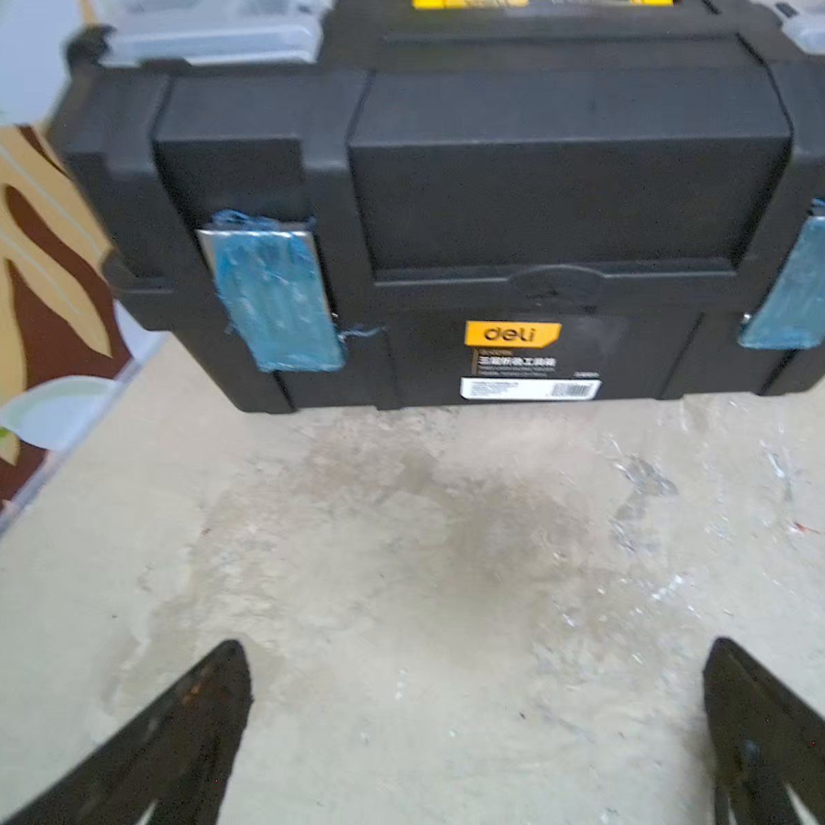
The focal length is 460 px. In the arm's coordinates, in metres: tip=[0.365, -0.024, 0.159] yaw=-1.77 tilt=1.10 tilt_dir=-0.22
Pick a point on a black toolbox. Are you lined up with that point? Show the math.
Black toolbox: at (540, 179)
Going straight down, the gripper lands at: (473, 723)
Offset right in the image ≈ 0.023 m
Offset up in the image ≈ 0.157 m
Image right, in the arm's axes = (cos(yaw), sin(yaw)) = (cos(-1.77), sin(-1.77)) = (-0.198, -0.980)
Image up, in the arm's axes = (-sin(yaw), cos(yaw)) = (0.980, -0.198)
Move = offset right × image right + offset up × image up = 0.023 × (-0.198, -0.980) + 0.157 × (0.980, -0.198) = (0.149, -0.054) m
Goal = tip + move = (0.365, -0.024) + (0.149, -0.054) = (0.514, -0.078) m
Length of the move = √(0.149² + (-0.054)²) = 0.158 m
Lined up (within 0.02 m)? 0.158 ≥ 0.02, so no
